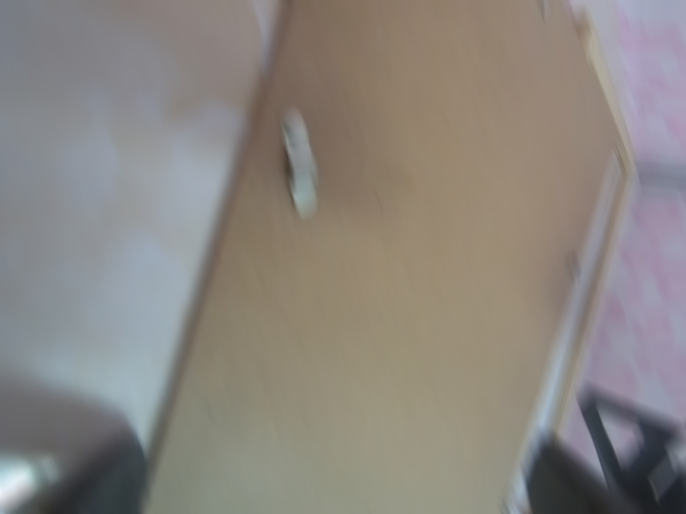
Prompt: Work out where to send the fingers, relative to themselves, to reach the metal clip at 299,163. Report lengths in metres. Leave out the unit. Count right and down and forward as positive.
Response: (-0.008, -0.054, 0.046)

